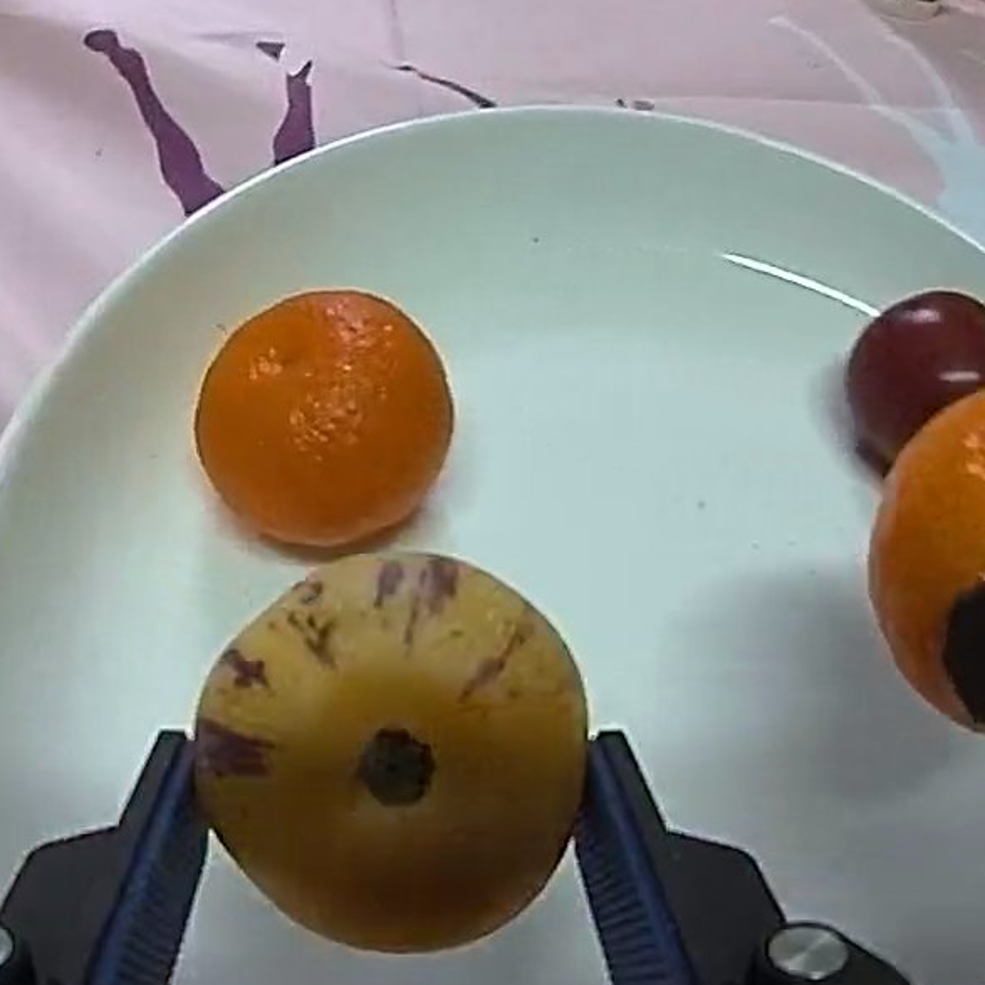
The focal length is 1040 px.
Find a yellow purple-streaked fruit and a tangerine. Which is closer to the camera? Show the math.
Yellow purple-streaked fruit: at (391, 755), depth ≈ 10.3 cm
Tangerine: at (324, 418), depth ≈ 16.8 cm
Depths: 10.3 < 16.8
Closer to the camera: yellow purple-streaked fruit
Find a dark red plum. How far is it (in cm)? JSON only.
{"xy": [925, 356], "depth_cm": 18.6}
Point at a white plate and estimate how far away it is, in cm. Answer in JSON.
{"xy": [554, 215], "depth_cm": 22.4}
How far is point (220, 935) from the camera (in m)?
0.150
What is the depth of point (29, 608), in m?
0.157
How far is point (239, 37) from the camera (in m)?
0.276
